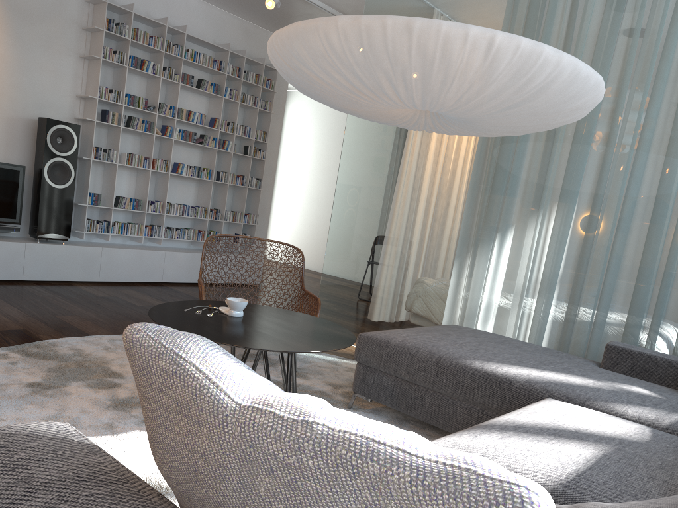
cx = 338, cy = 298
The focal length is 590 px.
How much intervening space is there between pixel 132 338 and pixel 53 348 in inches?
114

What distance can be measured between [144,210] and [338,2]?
2.60 metres

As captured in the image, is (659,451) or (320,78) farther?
(320,78)

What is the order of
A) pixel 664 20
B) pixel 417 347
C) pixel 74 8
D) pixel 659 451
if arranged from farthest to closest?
pixel 74 8 > pixel 664 20 > pixel 417 347 > pixel 659 451

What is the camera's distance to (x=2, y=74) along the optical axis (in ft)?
15.1

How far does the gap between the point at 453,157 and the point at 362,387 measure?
1.79 metres

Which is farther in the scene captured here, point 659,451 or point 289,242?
point 289,242

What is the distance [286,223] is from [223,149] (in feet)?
11.4

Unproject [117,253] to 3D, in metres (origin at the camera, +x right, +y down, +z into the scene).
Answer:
(-2.00, -0.41, 5.29)

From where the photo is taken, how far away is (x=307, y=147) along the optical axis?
9.22 meters

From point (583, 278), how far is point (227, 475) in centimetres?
320

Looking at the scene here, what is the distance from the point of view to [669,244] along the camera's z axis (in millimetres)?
3050

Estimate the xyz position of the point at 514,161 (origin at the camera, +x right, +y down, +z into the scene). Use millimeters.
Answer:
(1075, -837, 3592)

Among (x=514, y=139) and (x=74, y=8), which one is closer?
(x=514, y=139)

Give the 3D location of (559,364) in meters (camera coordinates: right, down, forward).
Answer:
(1.04, 0.31, 2.75)

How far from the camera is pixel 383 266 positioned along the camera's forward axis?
4232 mm

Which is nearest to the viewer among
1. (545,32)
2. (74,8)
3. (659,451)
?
(659,451)

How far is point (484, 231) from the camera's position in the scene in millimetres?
3723

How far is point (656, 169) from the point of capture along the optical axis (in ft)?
10.1

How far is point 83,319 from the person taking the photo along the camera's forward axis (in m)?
3.91

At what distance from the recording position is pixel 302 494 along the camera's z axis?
1.51ft

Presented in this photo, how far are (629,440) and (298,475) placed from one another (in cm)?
163

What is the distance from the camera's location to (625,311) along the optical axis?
3191 mm
